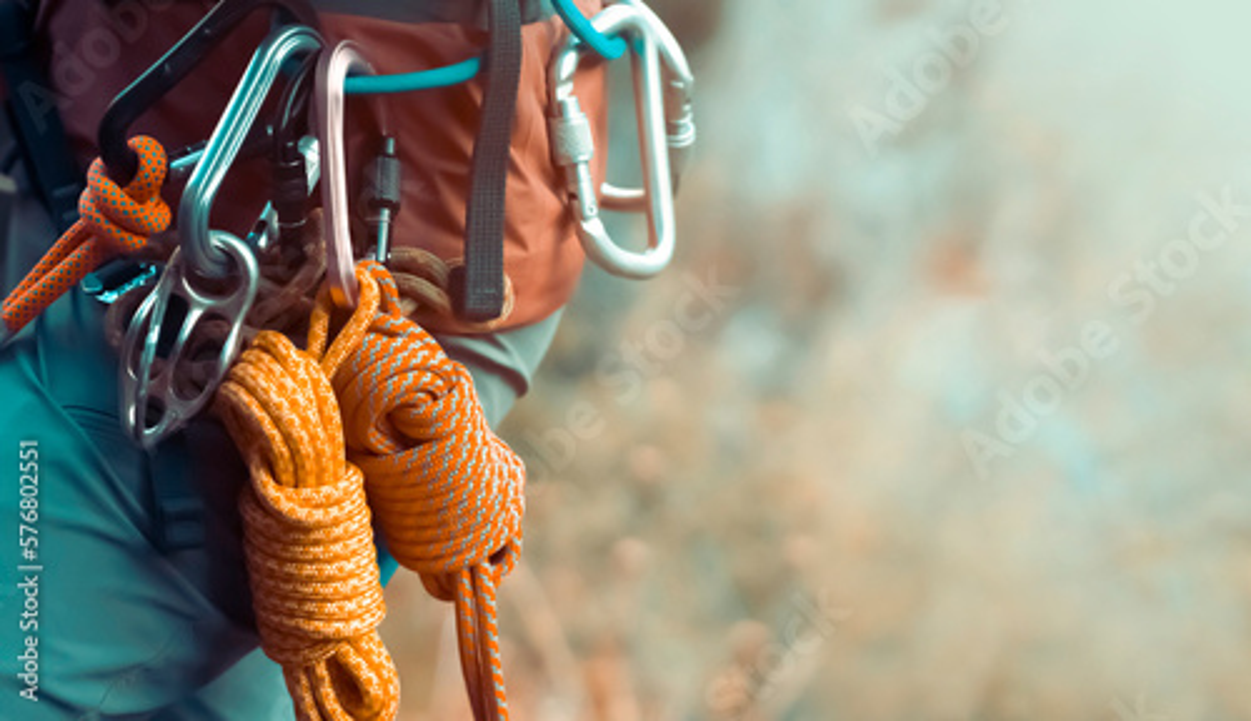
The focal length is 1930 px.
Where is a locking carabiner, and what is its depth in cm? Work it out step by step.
Location: (339, 166)
Endpoints: (339, 43), (339, 306)
Apparent size = 306 - 43 = 263 px
True size ≈ 10.6 cm
Depth = focal length * true size / apparent size = 1930 * 10.6 / 263 = 77.8 cm
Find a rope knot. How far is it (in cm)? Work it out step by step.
Location: (128, 201)
Endpoints: (106, 246), (156, 141)
Apparent size = sqrt((156 - 106)^2 + (246 - 141)^2) = 116 px
True size ≈ 4.7 cm
Depth = focal length * true size / apparent size = 1930 * 4.7 / 116 = 78.2 cm
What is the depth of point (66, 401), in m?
0.799
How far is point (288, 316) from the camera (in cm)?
81.9
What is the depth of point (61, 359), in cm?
80.8
